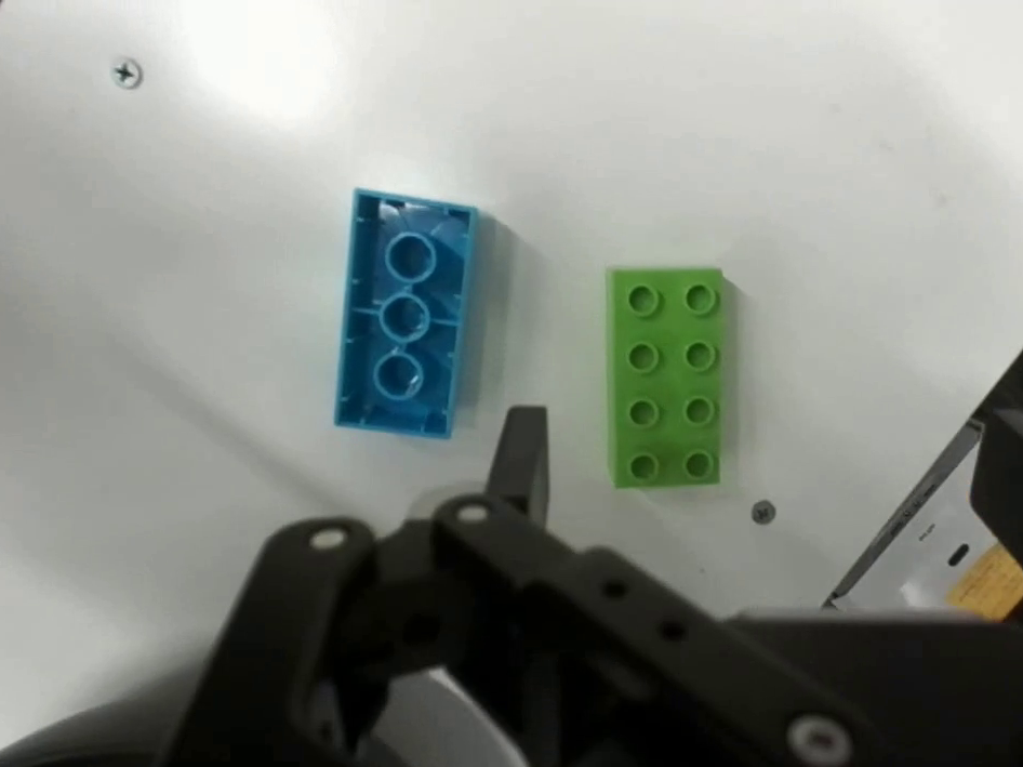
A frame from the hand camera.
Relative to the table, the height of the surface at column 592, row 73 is 0 cm.
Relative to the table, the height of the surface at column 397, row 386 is 2 cm.
